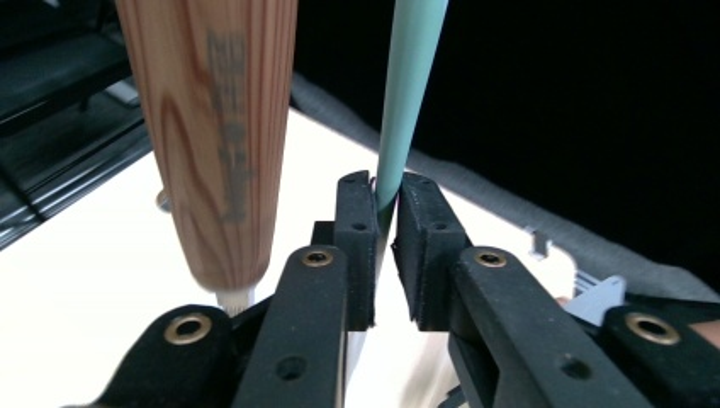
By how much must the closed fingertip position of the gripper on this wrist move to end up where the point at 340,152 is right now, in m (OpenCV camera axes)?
(-0.041, -0.085, 0.477)

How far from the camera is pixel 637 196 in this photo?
1.13 m

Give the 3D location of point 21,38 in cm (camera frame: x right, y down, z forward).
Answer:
(-81.5, -39.9, 88.3)

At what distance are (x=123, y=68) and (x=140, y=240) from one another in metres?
0.77

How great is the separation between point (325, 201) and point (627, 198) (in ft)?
3.56

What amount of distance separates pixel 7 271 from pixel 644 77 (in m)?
1.19

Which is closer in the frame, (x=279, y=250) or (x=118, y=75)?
(x=279, y=250)

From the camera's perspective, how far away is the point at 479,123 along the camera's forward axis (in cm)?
101.9

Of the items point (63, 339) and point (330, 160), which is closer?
point (63, 339)

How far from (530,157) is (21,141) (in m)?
1.64

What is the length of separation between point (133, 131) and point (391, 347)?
1365 millimetres

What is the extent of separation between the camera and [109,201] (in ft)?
1.47

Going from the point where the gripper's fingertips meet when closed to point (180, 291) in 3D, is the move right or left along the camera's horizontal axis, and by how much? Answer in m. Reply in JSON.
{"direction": "left", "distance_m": 0.203}

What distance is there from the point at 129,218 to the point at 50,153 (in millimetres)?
1104

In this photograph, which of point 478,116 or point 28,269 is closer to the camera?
point 28,269

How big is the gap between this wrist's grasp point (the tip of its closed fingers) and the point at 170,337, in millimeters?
69

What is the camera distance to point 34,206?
1.04 metres

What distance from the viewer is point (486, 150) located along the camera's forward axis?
1082 millimetres

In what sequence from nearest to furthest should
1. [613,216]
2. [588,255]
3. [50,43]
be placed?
1. [50,43]
2. [613,216]
3. [588,255]

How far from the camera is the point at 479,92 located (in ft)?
3.13

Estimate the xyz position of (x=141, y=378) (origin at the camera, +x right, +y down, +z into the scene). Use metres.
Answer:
(-0.030, 0.024, 0.051)

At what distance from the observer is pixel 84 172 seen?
120.3 cm

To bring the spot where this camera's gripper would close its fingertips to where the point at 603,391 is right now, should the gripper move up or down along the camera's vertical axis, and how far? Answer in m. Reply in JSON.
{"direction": "down", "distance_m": 0.021}

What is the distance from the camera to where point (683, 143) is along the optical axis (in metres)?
0.96

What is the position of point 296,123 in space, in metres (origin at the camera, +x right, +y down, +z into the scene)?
(-0.105, -0.134, 0.608)

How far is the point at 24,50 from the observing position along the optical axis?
860 mm

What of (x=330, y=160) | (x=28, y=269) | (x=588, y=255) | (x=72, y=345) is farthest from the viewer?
(x=588, y=255)
